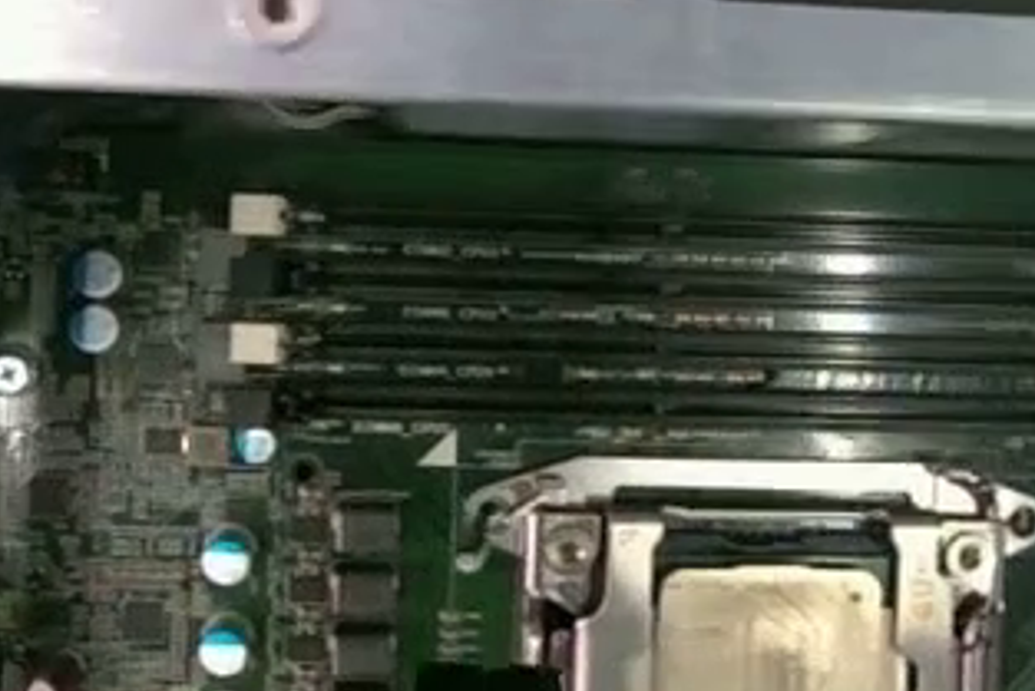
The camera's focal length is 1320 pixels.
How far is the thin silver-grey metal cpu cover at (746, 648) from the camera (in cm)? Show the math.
Physical size ~ 8.3 cm
Opposite edges: (522, 634), (1001, 664)
Size in the image = sqrt((1001 - 522)**2 + (664 - 634)**2) = 480 px
Distance = focal length * physical size / size in the image = 1320 * 8.3 / 480 = 22.8 cm
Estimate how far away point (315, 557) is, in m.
0.222
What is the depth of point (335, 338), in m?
0.220
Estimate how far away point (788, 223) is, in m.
0.226
